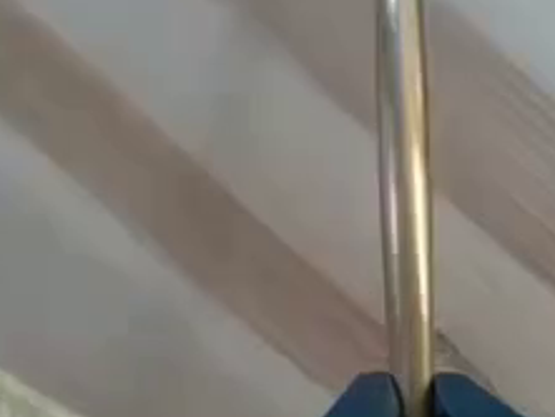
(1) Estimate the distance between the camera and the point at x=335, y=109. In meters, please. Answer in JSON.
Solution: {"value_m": 0.167}
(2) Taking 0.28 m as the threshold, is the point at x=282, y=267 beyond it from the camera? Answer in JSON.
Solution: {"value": false}
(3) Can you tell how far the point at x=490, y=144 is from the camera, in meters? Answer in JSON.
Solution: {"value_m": 0.166}
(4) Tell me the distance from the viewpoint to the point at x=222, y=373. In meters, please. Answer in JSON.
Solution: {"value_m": 0.153}
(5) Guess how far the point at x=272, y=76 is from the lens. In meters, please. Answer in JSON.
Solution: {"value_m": 0.167}
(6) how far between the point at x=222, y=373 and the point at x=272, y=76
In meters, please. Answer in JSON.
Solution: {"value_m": 0.060}
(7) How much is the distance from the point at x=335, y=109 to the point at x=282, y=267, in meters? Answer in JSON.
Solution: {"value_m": 0.034}
